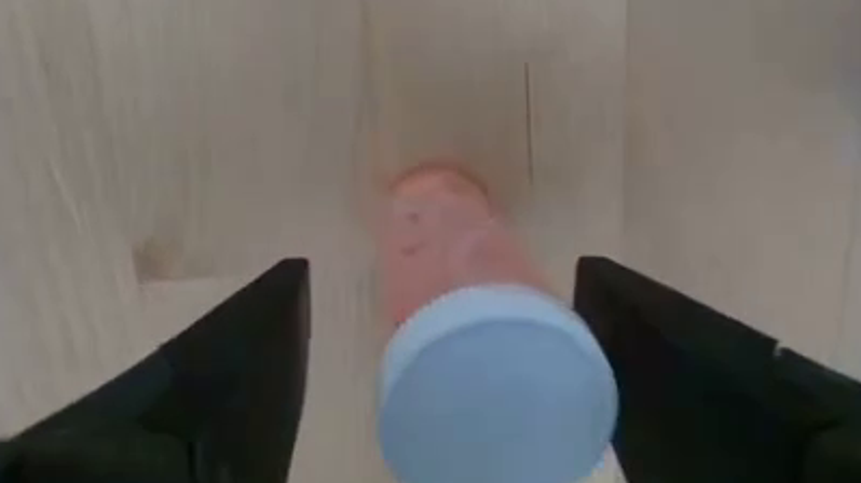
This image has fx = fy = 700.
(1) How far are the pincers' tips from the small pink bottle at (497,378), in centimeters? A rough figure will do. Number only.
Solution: 3
